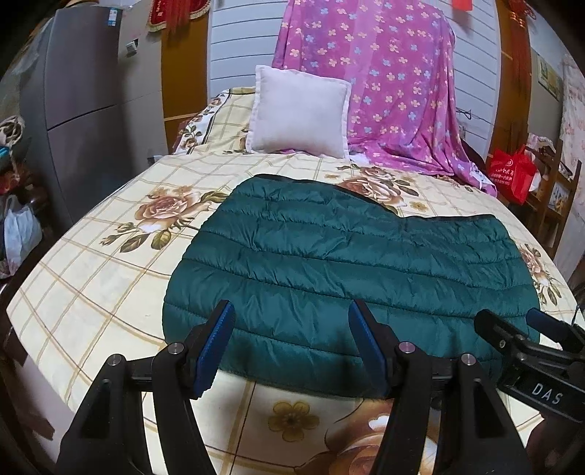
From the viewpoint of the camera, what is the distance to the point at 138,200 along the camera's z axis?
491 mm

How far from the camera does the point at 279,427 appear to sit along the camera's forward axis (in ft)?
0.508

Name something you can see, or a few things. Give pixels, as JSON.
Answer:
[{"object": "rose-print bed sheet", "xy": [91, 270]}]

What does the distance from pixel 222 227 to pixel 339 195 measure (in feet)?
0.495

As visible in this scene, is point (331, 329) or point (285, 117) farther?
point (285, 117)

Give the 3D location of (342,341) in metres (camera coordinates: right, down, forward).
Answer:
(0.037, 0.072, 0.153)

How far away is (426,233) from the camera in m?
0.255

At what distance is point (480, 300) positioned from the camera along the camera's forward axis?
0.169m

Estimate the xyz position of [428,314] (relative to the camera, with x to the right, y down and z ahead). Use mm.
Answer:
(116, 59, 160)

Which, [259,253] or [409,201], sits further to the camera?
[409,201]

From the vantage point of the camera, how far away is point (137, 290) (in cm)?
26.9

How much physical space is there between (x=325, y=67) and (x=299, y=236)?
0.996 meters

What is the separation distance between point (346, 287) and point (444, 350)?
10.7 centimetres

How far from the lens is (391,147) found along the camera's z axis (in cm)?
94.9

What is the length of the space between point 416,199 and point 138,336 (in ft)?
2.189

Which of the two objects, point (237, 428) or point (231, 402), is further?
point (231, 402)

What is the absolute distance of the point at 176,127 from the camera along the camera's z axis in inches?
45.05

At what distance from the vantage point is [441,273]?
188 millimetres
